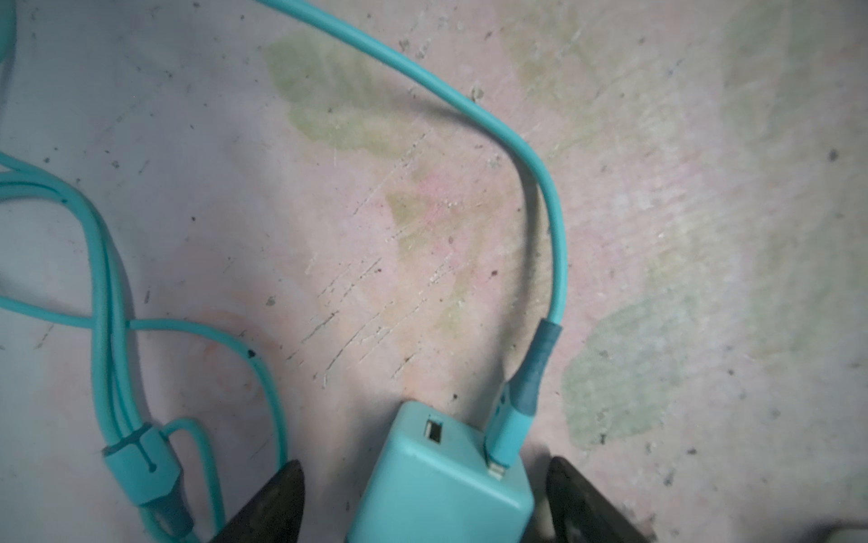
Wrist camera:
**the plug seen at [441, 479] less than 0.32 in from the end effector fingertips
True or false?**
false

